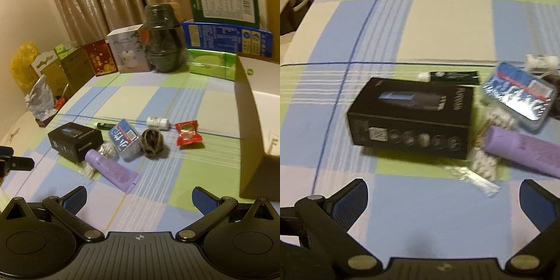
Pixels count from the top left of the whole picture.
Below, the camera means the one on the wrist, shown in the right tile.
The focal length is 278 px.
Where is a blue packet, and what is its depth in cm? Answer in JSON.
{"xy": [519, 94], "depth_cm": 32.2}
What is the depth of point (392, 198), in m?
0.284
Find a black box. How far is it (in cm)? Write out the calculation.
Position in the image: (412, 120)
Edges: (350, 107), (471, 124)
Size in the image = sqrt((471 - 350)^2 + (124 - 107)^2) = 122 px
Actual size: about 12.5 cm
Distance from the camera = focal length * actual size / size in the image = 278 * 12.5 / 122 = 28.5 cm
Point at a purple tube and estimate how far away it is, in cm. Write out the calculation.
Position in the image: (528, 152)
Edges: (525, 166), (534, 137)
Size in the image = sqrt((534 - 525)^2 + (166 - 137)^2) = 30 px
Actual size: about 3.3 cm
Distance from the camera = focal length * actual size / size in the image = 278 * 3.3 / 30 = 30.6 cm
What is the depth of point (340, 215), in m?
0.105
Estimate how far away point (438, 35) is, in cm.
43.1
